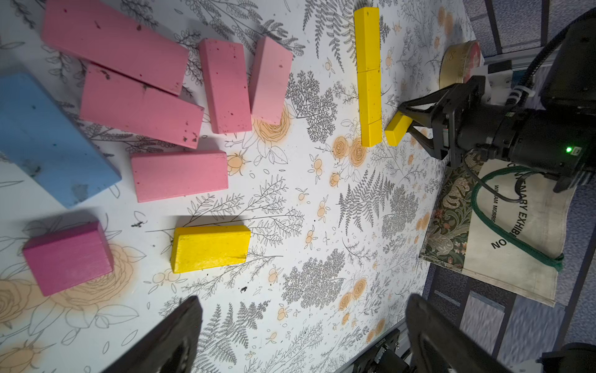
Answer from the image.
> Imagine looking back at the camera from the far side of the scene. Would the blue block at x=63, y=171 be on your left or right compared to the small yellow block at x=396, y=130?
right
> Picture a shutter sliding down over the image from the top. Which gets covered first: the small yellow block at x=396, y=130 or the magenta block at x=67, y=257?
the small yellow block
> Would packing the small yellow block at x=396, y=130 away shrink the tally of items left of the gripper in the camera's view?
no
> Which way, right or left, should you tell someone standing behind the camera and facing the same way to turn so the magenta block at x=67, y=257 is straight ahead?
left
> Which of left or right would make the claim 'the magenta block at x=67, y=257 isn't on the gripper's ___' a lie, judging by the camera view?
left
